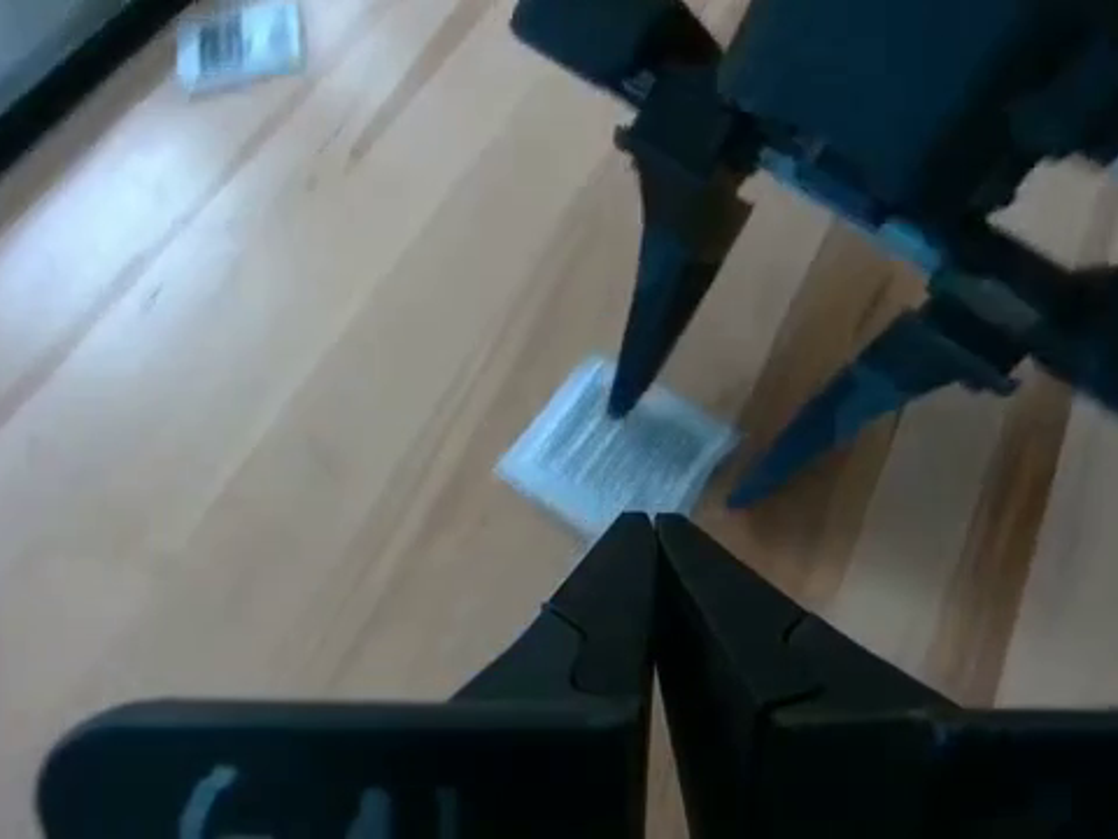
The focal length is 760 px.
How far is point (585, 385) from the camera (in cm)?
24.0
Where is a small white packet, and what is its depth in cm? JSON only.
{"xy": [595, 464], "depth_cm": 22.7}
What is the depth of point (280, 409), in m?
0.246
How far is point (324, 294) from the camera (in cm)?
26.7
